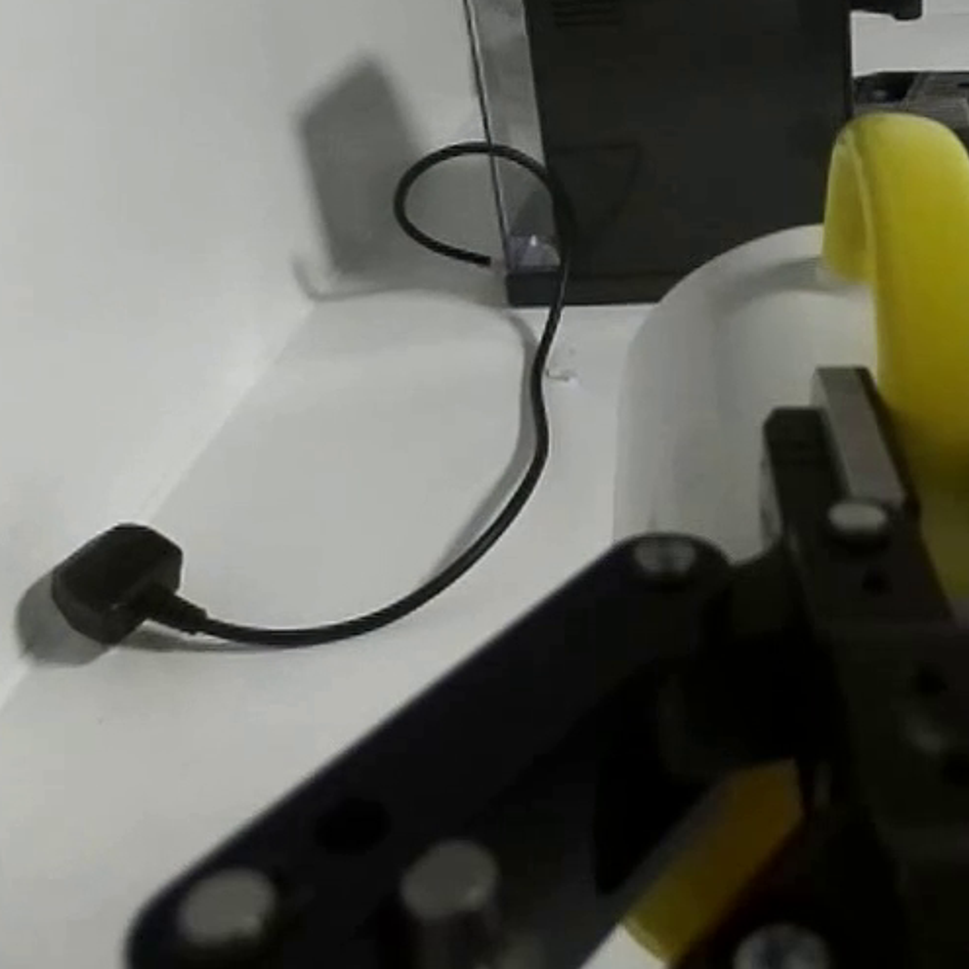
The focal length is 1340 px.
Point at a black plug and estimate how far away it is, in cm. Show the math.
Position in the image: (112, 587)
Endpoints: (94, 540), (146, 621)
Size in the image = √((146 − 94)² + (621 − 540)²) = 96 px
Physical size ≈ 4.2 cm
Distance from the camera = focal length × physical size ÷ size in the image = 1340 × 4.2 ÷ 96 = 58.6 cm
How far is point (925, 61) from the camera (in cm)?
128.0
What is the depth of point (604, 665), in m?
0.107
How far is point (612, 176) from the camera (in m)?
0.838
